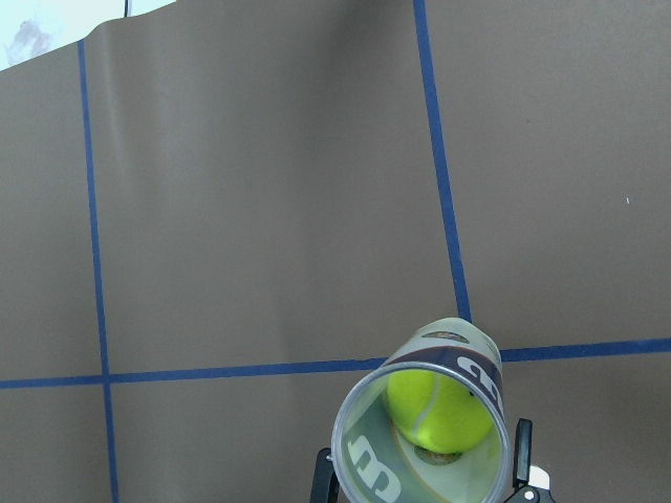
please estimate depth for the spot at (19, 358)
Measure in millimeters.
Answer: 596 millimeters.
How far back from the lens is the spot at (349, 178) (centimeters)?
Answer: 44.9 centimeters.
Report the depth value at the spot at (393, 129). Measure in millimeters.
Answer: 436 millimeters.
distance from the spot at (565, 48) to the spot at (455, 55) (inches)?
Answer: 3.4 inches.
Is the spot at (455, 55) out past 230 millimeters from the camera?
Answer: Yes.
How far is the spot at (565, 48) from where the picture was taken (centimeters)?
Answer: 38.7 centimeters.
